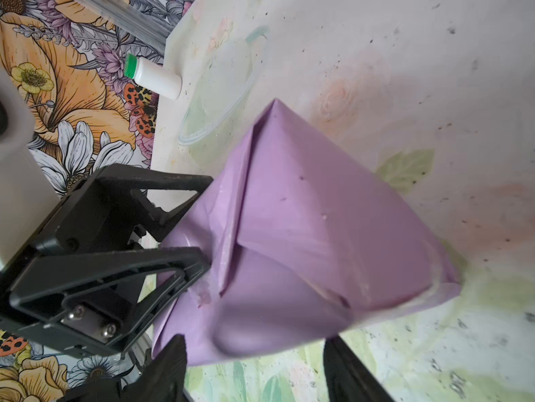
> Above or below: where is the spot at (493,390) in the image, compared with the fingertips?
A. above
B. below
B
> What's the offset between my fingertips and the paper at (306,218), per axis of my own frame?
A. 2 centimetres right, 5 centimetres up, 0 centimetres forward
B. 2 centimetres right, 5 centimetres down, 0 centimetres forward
A
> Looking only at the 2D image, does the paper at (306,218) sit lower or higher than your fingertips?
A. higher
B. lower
A
